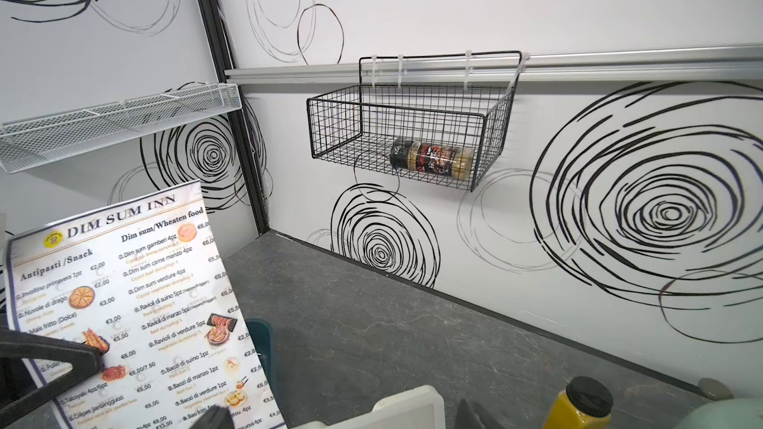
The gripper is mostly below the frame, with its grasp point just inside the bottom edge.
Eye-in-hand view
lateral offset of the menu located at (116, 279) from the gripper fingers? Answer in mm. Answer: 163 mm left
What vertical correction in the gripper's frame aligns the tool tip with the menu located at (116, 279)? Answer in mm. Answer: 28 mm down
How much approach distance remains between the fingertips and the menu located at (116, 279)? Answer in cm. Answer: around 11.8 cm
